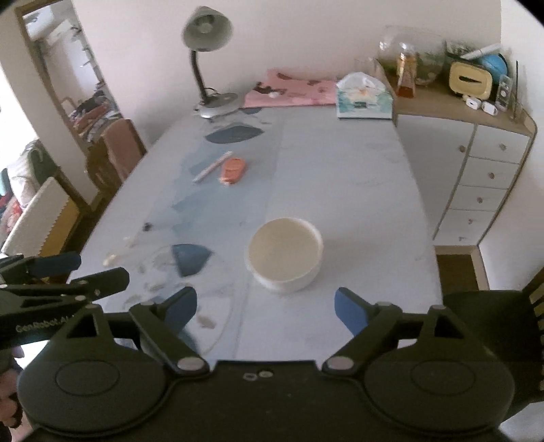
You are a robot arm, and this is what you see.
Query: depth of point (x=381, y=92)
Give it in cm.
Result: 58.1 centimetres
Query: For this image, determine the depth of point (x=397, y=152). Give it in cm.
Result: 53.6 centimetres
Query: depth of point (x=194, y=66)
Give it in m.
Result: 0.738 metres
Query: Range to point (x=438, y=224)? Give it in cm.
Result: 95.5 centimetres
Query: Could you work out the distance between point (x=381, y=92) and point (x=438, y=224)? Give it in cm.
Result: 68.7 centimetres
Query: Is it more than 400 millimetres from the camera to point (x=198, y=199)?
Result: Yes
